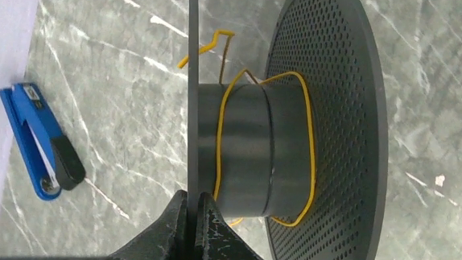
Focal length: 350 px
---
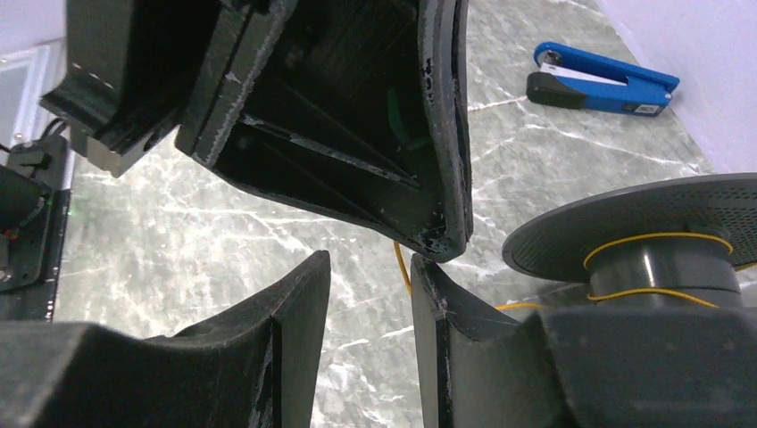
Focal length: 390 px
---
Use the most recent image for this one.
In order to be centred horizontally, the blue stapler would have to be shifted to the left.
